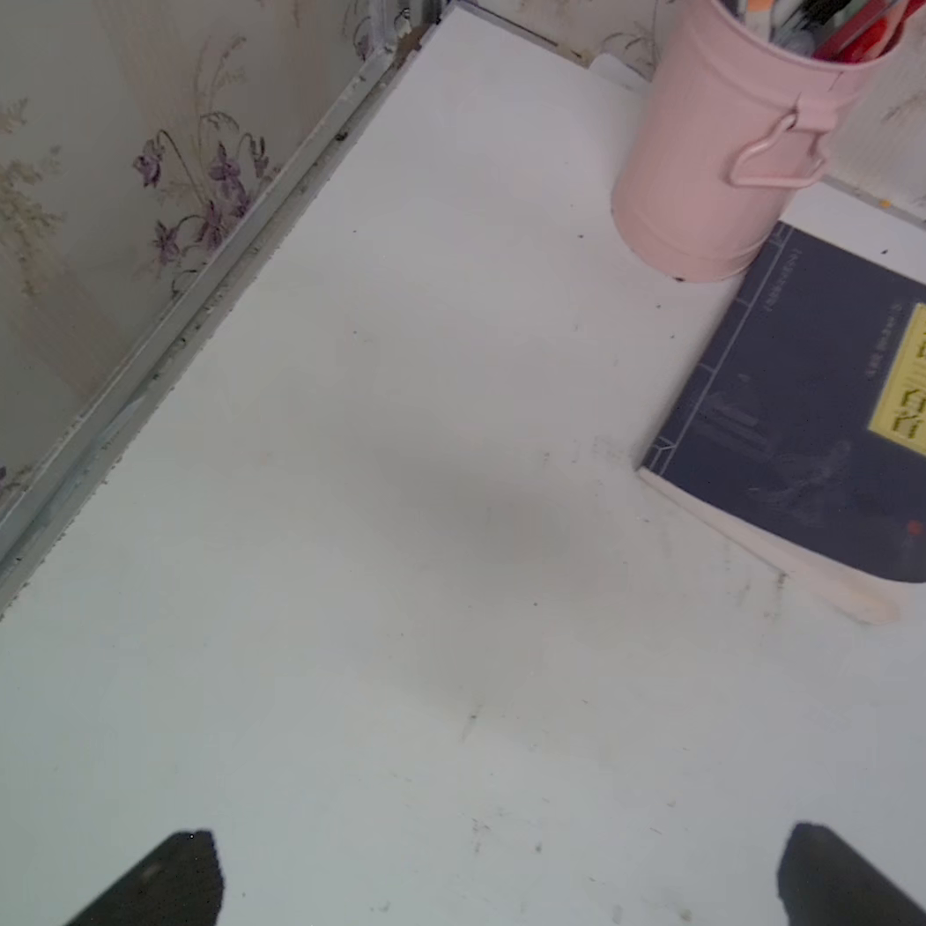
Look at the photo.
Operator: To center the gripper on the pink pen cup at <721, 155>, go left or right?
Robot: right
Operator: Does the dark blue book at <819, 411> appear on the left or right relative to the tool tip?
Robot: right
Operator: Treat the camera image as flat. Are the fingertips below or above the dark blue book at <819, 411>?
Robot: below
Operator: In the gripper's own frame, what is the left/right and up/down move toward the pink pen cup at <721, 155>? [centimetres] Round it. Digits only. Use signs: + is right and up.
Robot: 10, 11
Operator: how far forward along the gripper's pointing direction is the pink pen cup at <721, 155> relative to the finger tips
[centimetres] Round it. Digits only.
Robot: 26
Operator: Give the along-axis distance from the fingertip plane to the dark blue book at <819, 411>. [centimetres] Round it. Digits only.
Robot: 24
